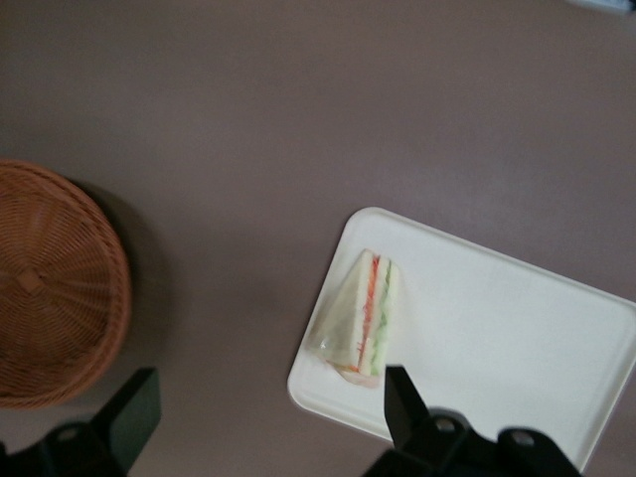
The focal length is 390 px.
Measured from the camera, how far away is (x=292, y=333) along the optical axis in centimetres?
48.2

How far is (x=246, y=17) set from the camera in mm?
450

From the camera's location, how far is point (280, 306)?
1.573 ft

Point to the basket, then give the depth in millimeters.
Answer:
(50, 298), 485 millimeters

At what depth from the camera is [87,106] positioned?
471 millimetres

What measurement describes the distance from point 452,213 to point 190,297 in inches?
13.32

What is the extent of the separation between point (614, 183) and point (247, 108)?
0.434 meters

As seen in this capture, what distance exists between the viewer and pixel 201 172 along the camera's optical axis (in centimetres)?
47.0

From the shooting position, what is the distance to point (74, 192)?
0.427 meters

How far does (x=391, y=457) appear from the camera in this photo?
8.5 centimetres

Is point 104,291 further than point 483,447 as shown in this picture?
Yes

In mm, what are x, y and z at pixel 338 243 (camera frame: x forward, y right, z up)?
(467, 21, 0)

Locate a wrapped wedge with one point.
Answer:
(366, 313)

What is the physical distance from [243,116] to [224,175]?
7.4 cm

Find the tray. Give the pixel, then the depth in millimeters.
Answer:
(497,328), 462 millimeters

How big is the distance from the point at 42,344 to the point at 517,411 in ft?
1.984

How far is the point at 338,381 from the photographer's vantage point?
0.481 metres

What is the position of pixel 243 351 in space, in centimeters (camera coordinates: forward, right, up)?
(48.8, -9.7, -13.6)

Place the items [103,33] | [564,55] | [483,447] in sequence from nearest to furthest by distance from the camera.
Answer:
[483,447] < [564,55] < [103,33]

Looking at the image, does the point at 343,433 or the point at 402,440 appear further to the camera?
the point at 343,433
